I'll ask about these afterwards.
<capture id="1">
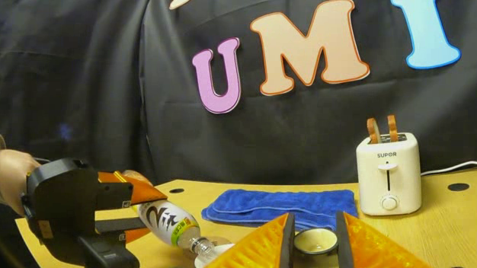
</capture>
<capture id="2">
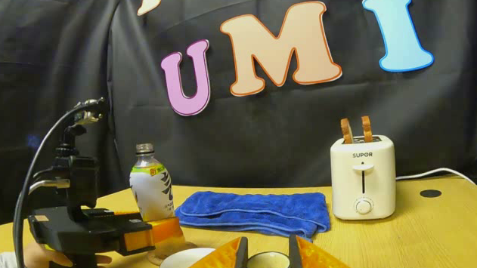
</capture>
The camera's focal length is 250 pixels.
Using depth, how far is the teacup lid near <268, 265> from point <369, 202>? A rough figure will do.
~350 mm.
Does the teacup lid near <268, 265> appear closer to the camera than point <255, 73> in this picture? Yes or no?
Yes.
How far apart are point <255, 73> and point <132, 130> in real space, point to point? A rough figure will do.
~681 mm.
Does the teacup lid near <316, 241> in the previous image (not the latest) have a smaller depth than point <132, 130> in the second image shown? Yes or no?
Yes.
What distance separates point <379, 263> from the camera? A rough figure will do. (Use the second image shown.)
~252 mm.
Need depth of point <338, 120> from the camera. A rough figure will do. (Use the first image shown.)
~726 mm.
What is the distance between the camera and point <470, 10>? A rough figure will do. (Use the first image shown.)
~386 mm.
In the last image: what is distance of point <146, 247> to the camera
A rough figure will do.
~267 mm.
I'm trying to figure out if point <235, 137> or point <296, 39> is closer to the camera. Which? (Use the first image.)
Point <296, 39>.
